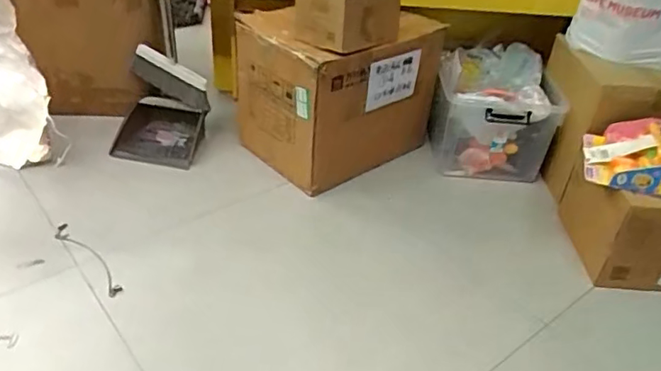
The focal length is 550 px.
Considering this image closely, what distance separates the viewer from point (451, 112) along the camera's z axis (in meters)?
1.623

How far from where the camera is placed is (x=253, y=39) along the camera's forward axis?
1.501 meters

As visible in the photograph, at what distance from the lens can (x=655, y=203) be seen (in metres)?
1.271

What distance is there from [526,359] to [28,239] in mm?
1184

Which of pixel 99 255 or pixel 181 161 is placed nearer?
pixel 99 255

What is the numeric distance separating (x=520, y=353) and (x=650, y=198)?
48.3 cm

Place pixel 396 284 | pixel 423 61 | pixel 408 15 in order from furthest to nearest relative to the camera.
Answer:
pixel 408 15 → pixel 423 61 → pixel 396 284

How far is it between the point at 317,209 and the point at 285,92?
324 millimetres

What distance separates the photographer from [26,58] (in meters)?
1.522

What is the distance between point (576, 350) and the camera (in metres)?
1.175

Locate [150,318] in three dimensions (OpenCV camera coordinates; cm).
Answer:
(-39.2, 29.2, 120.5)

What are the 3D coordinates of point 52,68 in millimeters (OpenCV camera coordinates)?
(-861, -363, 1708)

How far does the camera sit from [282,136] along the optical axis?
155.1 cm

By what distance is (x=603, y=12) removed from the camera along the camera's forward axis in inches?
62.25

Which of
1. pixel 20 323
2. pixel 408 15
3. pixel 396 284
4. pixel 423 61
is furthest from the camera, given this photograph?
pixel 408 15

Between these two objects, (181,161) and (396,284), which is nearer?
(396,284)

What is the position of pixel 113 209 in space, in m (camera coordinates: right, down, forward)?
(-0.569, 0.064, 1.446)

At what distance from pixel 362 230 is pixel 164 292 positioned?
20.77 inches

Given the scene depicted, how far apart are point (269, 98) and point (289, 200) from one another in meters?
0.293

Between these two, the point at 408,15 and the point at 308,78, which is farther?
the point at 408,15

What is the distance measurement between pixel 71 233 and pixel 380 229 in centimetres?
79.0

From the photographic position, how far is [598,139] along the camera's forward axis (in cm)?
145.5

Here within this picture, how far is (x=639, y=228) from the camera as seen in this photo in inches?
50.62
